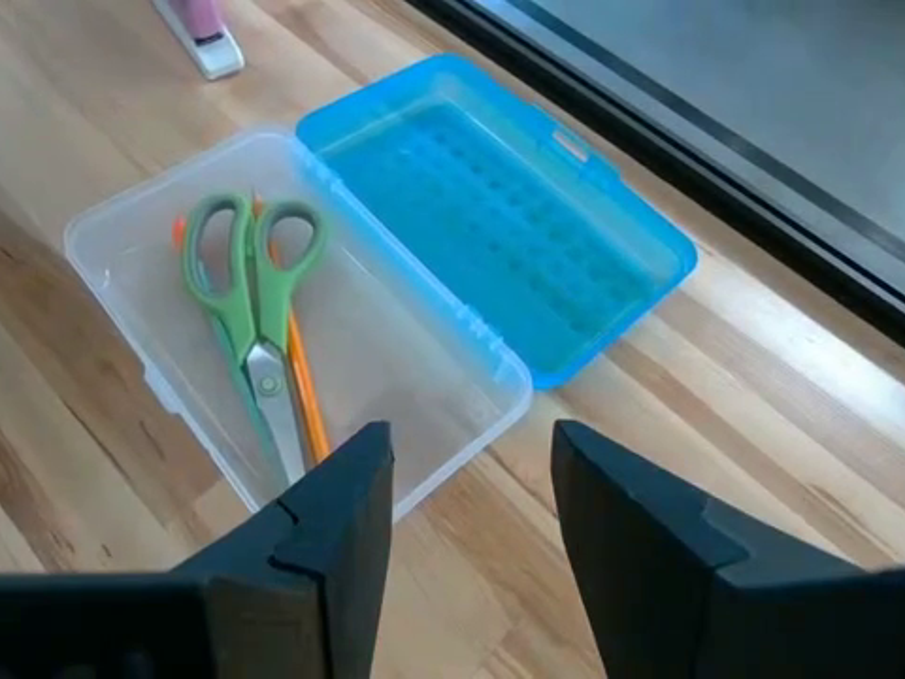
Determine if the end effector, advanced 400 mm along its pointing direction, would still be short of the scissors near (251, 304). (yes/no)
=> No
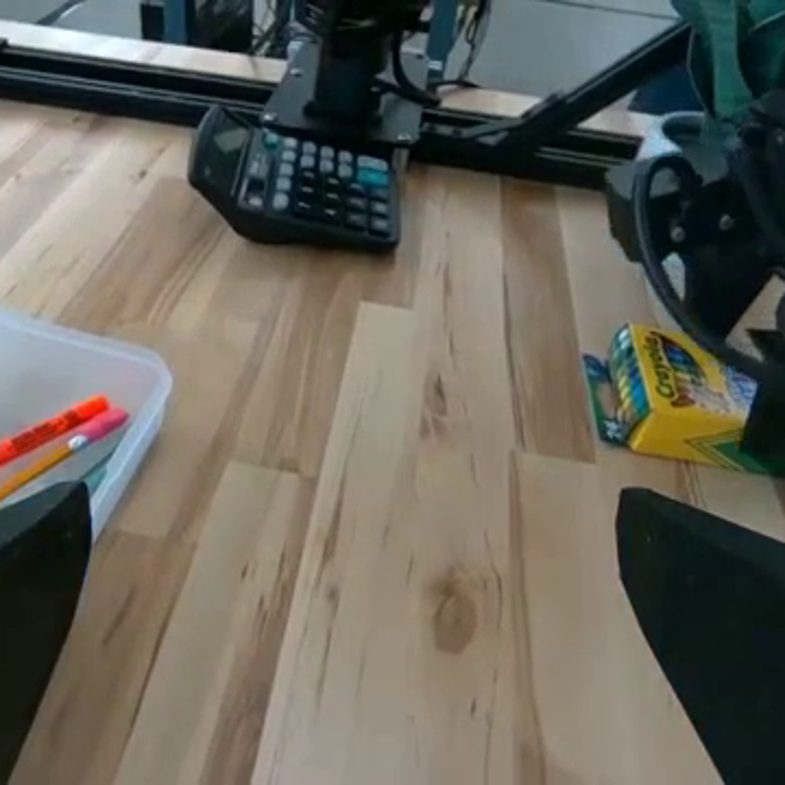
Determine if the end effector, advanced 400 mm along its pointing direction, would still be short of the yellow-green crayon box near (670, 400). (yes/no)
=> No
